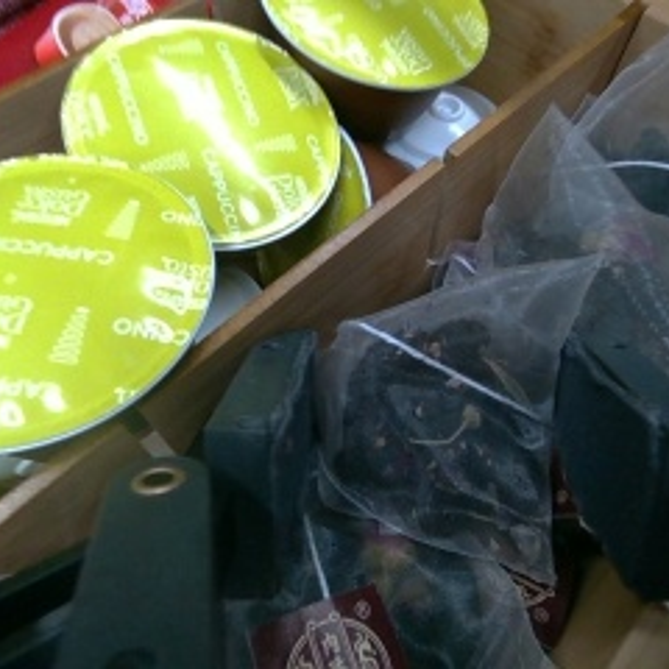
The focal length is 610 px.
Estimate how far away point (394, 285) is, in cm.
12.7
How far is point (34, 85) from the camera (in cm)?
11.4
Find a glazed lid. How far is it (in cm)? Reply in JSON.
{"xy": [12, 308], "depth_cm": 8.4}
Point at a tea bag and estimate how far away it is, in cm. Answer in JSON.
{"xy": [436, 369], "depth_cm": 9.1}
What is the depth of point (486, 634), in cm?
9.1
